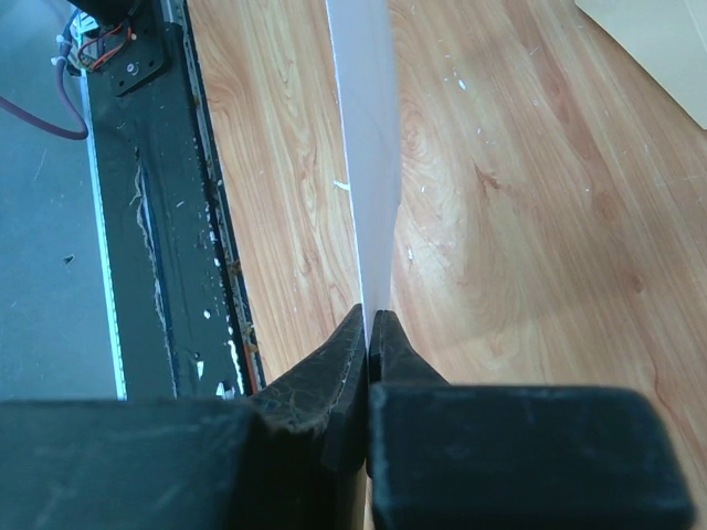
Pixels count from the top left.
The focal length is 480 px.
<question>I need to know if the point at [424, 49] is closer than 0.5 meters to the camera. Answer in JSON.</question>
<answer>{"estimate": true}</answer>
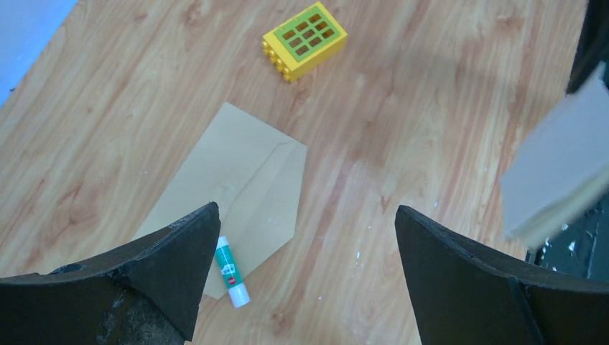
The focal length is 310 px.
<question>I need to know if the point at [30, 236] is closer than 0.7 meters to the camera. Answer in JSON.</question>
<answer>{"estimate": true}</answer>
